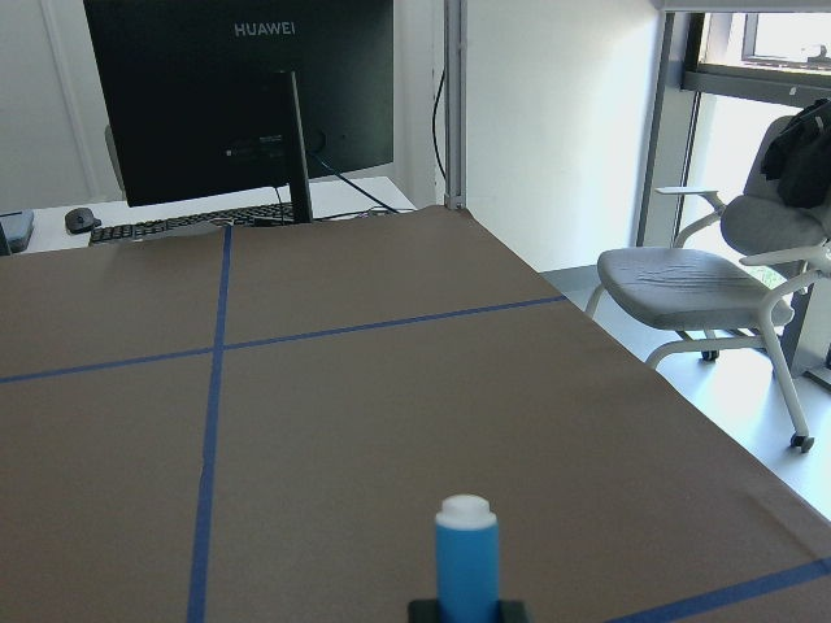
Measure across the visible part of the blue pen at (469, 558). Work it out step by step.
True size ≈ 1.6 cm
Edge pixels: (436, 558), (499, 558)
Apparent size = 499 − 436 = 63 px
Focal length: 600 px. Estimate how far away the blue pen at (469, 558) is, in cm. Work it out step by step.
Distance = focal length × true size / apparent size = 600 × 1.6 / 63 = 15.2 cm
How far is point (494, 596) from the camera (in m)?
0.15
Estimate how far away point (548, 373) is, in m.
0.57
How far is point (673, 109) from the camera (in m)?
2.63
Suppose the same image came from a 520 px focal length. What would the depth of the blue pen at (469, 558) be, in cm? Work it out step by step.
Distance = focal length × true size / apparent size = 520 × 1.6 / 63 = 13.2 cm
